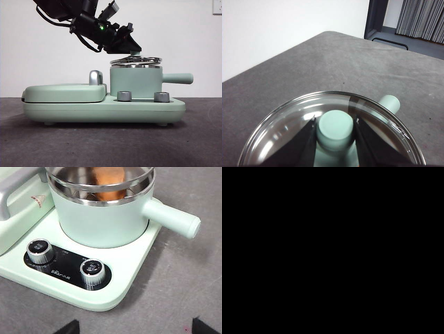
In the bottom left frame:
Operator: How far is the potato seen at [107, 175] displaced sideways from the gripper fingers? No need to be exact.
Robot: left by 0.04 m
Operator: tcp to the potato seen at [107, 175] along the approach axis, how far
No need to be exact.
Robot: 0.25 m
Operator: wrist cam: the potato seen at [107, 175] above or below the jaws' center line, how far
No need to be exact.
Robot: up by 0.08 m
